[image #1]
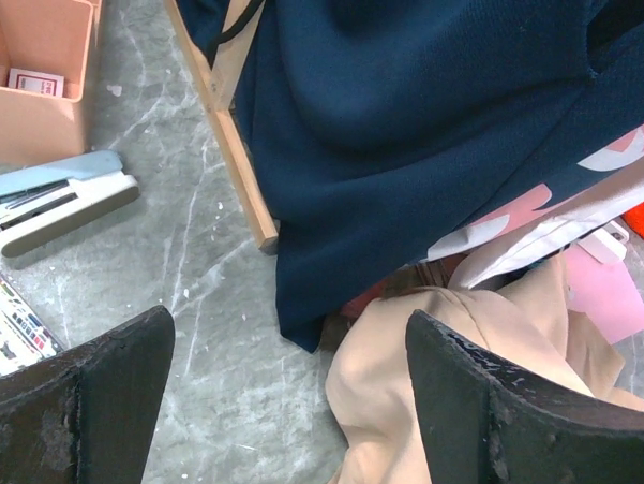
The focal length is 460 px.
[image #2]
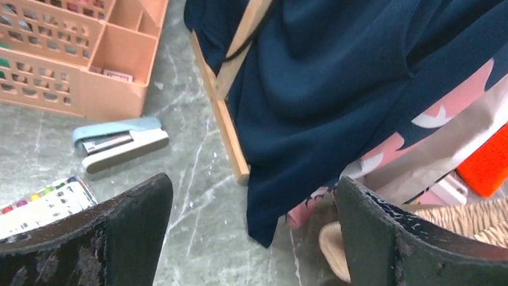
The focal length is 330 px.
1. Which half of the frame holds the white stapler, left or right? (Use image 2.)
left
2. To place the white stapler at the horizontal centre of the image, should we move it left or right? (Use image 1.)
right
